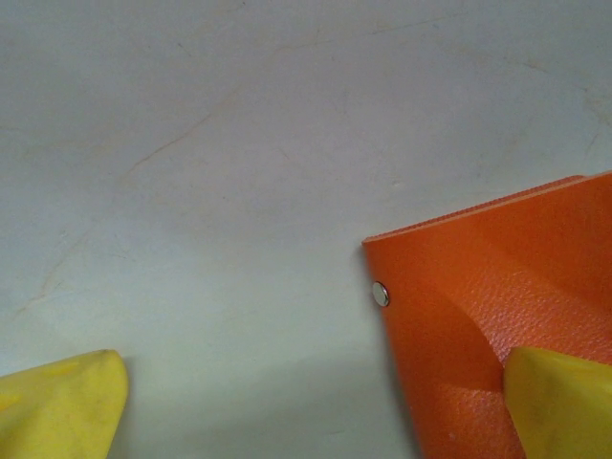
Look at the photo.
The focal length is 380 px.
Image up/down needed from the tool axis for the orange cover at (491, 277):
Up.
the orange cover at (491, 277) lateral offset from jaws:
Right by 0.04 m.
